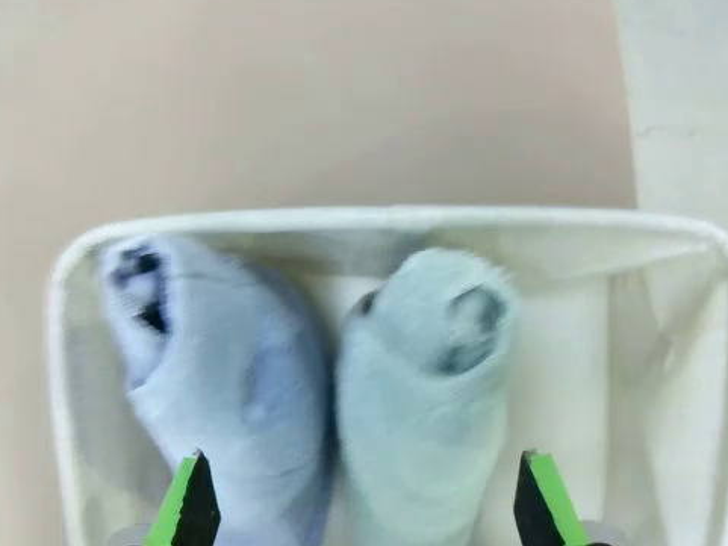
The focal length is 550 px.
Q1. Work out how far the surface at (59, 478) is from the camera's viewpoint. Answer in a sentence.
A1. The range from the camera to the surface at (59, 478) is 33.5 centimetres.

Q2. Based on this photo, what's the distance between the surface at (527, 94) and the surface at (59, 478)? Answer in a sentence.
A2. In the real scene, the surface at (527, 94) and the surface at (59, 478) are separated by 41.5 centimetres, point to point.

Q3. How far does the surface at (527, 94) lie from the point of view of this shot? Answer in a sentence.
A3. The depth of the surface at (527, 94) is 32.3 centimetres.

Q4. If I drew a straight line from the surface at (698, 304) to the surface at (669, 111), how long would it be? Answer in a sentence.
A4. The Euclidean distance from the surface at (698, 304) to the surface at (669, 111) measures 121.0 centimetres.

Q5. am i right that the surface at (698, 304) is further from camera than the surface at (12, 200)
Return a boolean.
A5. False

Q6. Tell me the distance from the viewpoint to the surface at (503, 522). Answer in a sentence.
A6. From the viewpoint of this photo, the surface at (503, 522) is 30.7 centimetres away.

Q7. What distance is the surface at (40, 251) from the camera at? Answer in a sentence.
A7. The surface at (40, 251) has a depth from the camera of 34.4 centimetres.

